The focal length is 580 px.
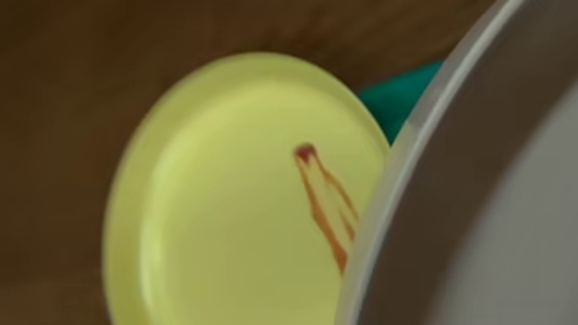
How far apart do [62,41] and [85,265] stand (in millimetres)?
199

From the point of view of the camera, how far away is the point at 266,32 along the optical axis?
350mm

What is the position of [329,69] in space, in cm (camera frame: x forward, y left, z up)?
(31.4, -2.3, 5.1)

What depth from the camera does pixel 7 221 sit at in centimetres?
47.7

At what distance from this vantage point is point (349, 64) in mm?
307

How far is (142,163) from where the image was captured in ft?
1.12

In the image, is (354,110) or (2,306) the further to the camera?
(2,306)

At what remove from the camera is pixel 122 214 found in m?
0.34

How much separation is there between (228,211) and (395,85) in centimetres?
11.7

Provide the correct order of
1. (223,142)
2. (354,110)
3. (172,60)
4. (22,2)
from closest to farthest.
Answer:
(354,110)
(223,142)
(172,60)
(22,2)

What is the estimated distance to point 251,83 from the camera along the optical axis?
0.30m

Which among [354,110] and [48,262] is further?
[48,262]

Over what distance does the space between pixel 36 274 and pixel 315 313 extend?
25.5cm

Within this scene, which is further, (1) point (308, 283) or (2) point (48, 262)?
(2) point (48, 262)

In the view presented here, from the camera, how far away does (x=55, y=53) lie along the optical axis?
0.49m

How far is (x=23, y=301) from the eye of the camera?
0.44 m

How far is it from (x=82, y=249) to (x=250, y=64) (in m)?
0.20

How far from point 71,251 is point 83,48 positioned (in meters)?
0.16

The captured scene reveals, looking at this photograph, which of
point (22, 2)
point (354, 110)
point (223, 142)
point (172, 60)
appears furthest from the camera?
point (22, 2)

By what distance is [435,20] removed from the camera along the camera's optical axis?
0.923 ft

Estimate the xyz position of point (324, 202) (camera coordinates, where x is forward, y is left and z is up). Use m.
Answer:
(0.283, -0.018, -0.020)

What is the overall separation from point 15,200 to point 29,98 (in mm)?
89

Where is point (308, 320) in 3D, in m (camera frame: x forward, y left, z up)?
(0.278, -0.010, -0.077)
